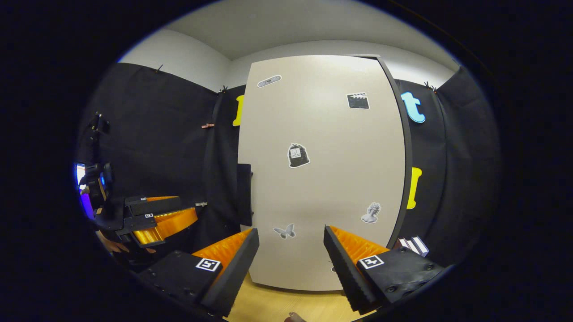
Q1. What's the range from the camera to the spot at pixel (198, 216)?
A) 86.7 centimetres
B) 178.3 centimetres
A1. A

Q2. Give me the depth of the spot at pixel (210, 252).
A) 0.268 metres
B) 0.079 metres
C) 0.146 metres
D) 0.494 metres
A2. B

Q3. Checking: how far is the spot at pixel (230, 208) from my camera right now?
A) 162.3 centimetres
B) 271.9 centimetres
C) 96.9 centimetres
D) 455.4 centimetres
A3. C

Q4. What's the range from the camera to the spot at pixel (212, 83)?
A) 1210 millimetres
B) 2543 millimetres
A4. A

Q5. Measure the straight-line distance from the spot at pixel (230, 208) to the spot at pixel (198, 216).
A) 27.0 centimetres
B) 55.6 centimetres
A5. A

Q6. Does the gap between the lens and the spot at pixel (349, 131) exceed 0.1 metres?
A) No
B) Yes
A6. B

